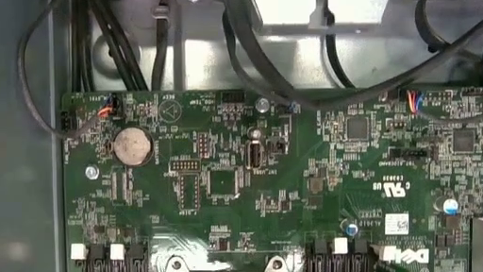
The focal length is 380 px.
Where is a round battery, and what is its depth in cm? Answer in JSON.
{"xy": [132, 146], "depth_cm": 20.1}
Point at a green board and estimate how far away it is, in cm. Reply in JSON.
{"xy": [222, 185], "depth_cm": 20.7}
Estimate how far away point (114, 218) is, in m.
0.209
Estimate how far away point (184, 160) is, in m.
0.207
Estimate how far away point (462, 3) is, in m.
0.214
